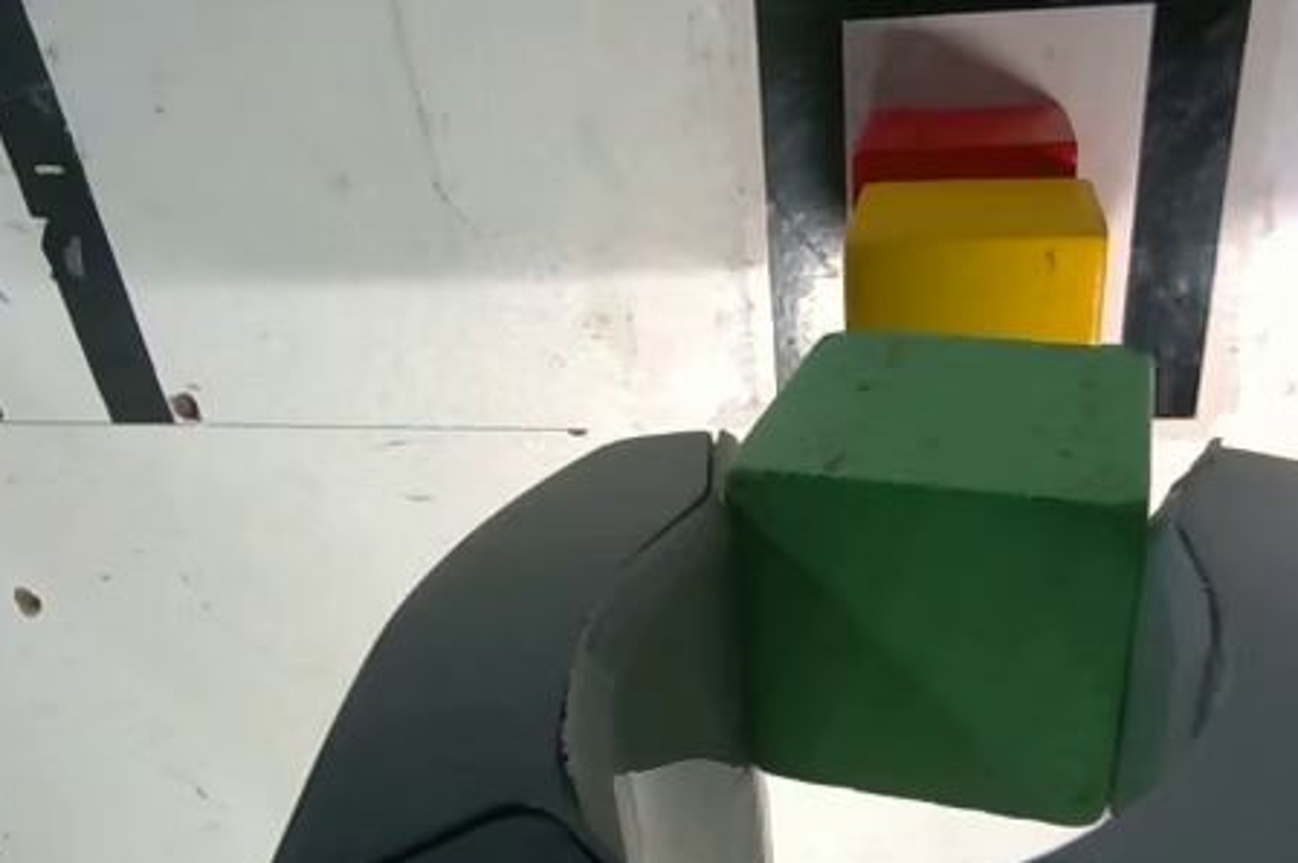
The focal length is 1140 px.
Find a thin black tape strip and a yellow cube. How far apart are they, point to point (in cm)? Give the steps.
Thin black tape strip: pixel (111, 343), depth ≈ 30.3 cm
Yellow cube: pixel (1001, 262), depth ≈ 17.1 cm
Gap in the image plane ≈ 21.0 cm
Depth gap = 30.3 − 17.1 = 13.2 cm
Total distance = √(gap in the image plane² + depth gap²) = √(21.0² + 13.2²) = 24.8 cm
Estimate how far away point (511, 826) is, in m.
0.073
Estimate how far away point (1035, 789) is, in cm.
11.3
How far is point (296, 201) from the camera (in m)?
0.273
